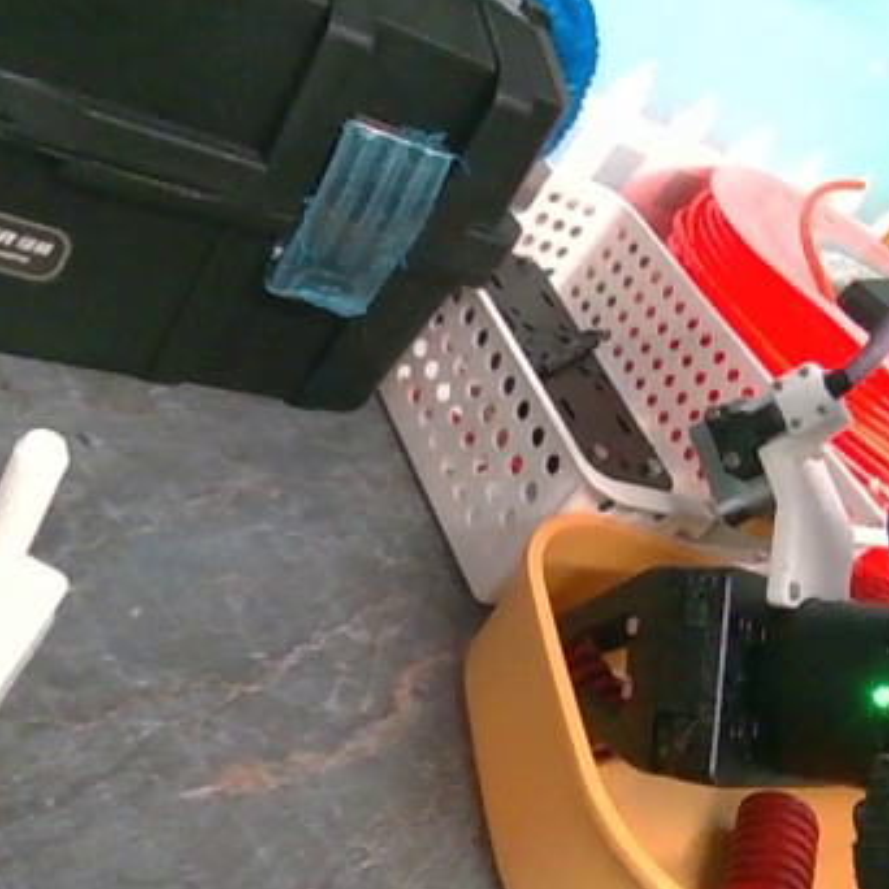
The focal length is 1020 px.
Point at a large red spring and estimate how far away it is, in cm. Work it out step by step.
Location: (768, 869)
Edge pixels: (728, 852), (815, 870)
Size in the image = √((815 - 728)² + (870 - 852)²) = 89 px
True size ≈ 3.0 cm
Distance = focal length × true size / size in the image = 1020 × 3.0 / 89 = 34.4 cm
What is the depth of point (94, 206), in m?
0.348
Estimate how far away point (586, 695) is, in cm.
34.9
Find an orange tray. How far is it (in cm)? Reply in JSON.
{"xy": [606, 846], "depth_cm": 27.7}
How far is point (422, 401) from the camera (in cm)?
46.1
